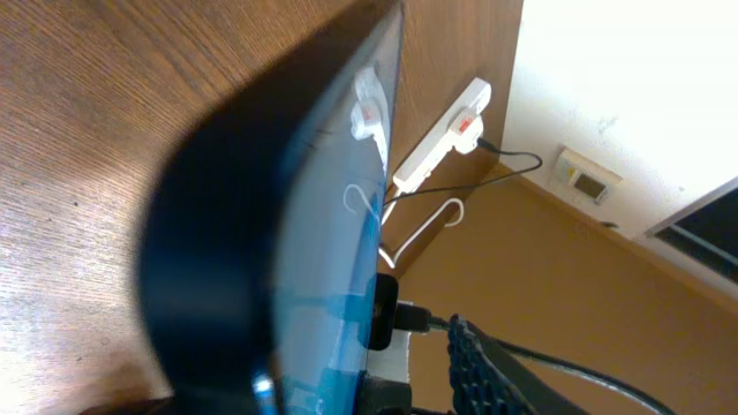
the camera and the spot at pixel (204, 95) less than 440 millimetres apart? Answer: yes
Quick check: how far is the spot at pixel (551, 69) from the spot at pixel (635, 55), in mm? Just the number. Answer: 141
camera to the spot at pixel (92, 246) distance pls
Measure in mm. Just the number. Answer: 264
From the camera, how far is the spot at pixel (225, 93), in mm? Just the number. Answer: 271
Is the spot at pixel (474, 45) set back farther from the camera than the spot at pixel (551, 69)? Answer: no
